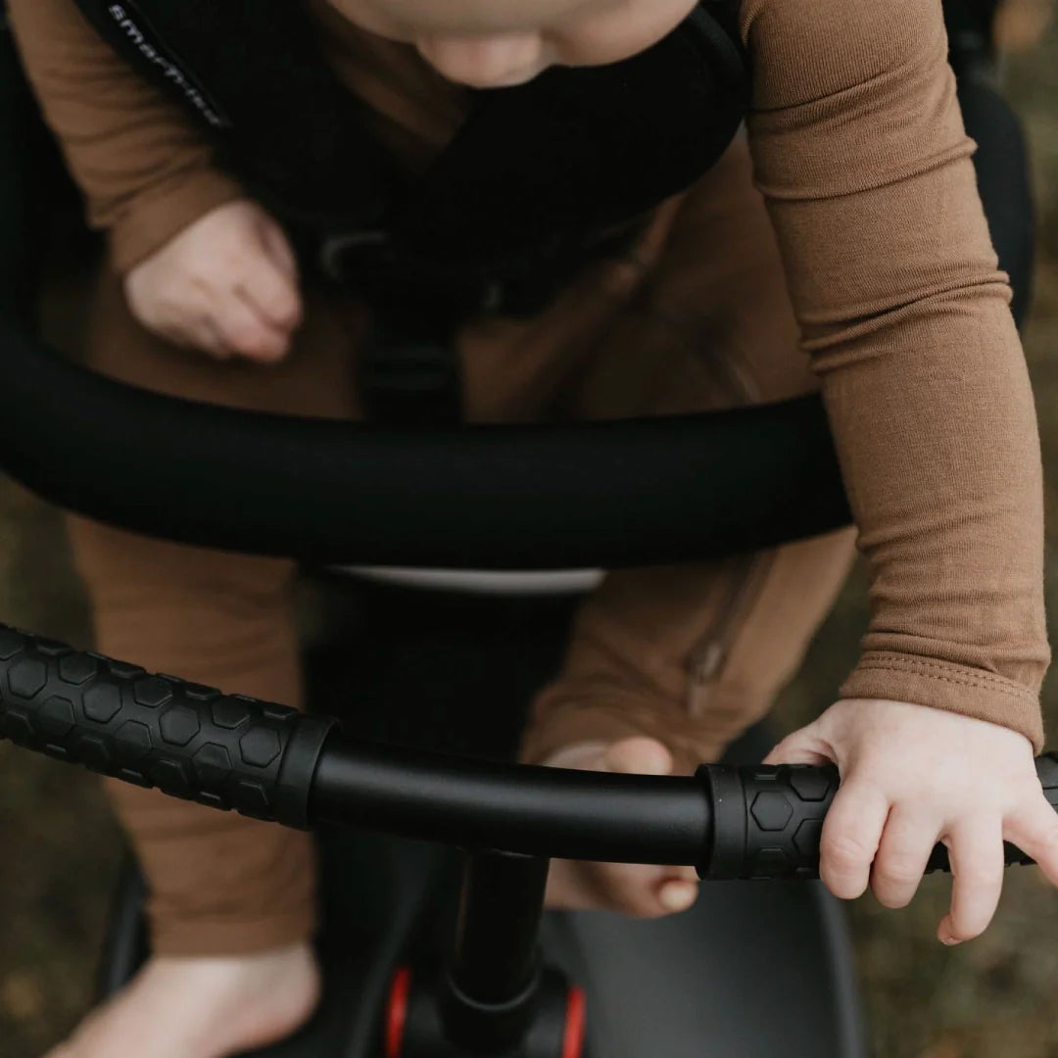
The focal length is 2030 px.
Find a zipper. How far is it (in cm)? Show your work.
Pixel: (738, 568)
Edges: (699, 714), (744, 371)
Size in the image = √((744 − 699)² + (714 − 371)²) = 346 px
True size ≈ 13.0 cm
Depth = focal length × true size / size in the image = 2030 × 13.0 / 346 = 76.3 cm
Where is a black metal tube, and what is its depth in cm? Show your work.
Pixel: (512, 806)
Edges: (315, 781), (709, 829)
Size in the image = √((709 − 315)² + (829 − 781)²) = 397 px
True size ≈ 10.5 cm
Depth = focal length × true size / size in the image = 2030 × 10.5 / 397 = 53.7 cm
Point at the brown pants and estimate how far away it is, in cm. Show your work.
Pixel: (622, 631)
Edges: (115, 783), (793, 332)
Size in the image = √((793 − 115)² + (783 − 332)²) = 814 px
True size ≈ 31.3 cm
Depth = focal length × true size / size in the image = 2030 × 31.3 / 814 = 78.1 cm
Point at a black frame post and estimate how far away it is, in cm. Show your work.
Pixel: (495, 951)
Edges: (483, 1050), (510, 854)
Size in the image = √((510 − 483)² + (1050 − 854)²) = 198 px
True size ≈ 6.6 cm
Depth = focal length × true size / size in the image = 2030 × 6.6 / 198 = 67.7 cm
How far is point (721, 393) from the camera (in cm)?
76.3
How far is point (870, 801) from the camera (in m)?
0.574
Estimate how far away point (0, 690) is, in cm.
54.8
